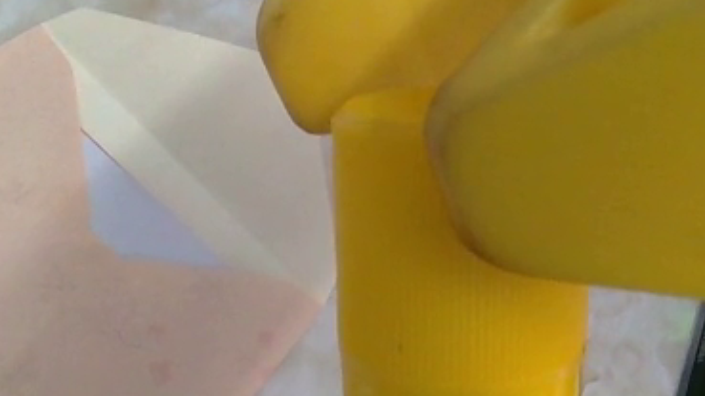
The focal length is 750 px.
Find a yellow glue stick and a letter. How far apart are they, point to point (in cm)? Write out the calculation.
Yellow glue stick: pixel (457, 331), depth ≈ 6.8 cm
Letter: pixel (142, 207), depth ≈ 29.4 cm
Gap in the image plane ≈ 12.3 cm
Depth gap = 29.4 - 6.8 = 22.6 cm
Distance = √(gap in the image plane² + depth gap²) = √(12.3² + 22.6²) = 25.7 cm
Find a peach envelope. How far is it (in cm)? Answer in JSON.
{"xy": [27, 274], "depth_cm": 25.9}
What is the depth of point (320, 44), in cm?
8.3
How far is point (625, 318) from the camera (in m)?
0.46
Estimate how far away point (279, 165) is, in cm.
34.4
